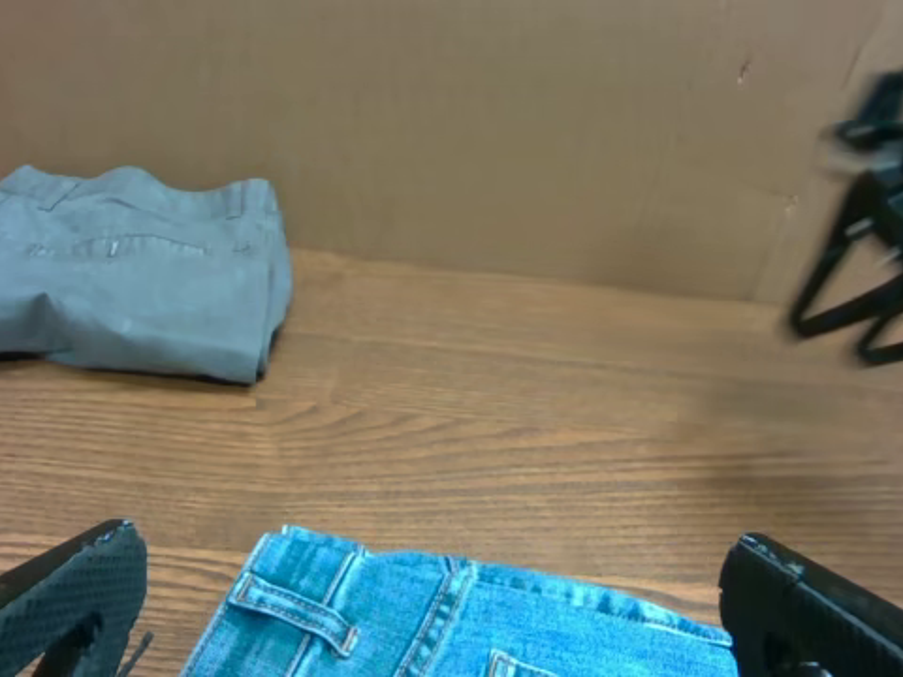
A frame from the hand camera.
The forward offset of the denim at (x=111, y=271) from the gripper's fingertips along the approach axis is 13 inches.
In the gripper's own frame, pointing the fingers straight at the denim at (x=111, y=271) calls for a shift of 9 inches left and 3 inches down.
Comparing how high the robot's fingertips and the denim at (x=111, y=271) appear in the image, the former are lower.
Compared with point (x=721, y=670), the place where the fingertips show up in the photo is higher.
